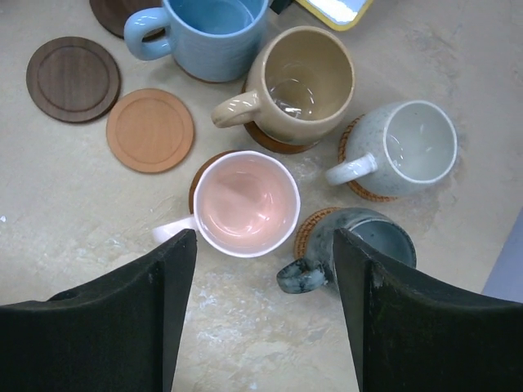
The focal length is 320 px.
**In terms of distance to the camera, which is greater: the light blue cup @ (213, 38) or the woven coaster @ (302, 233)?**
woven coaster

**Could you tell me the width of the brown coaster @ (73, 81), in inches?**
3.6

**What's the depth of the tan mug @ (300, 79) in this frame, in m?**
0.340

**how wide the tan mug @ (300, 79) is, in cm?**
9.1

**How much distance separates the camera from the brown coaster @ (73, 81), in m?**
0.327

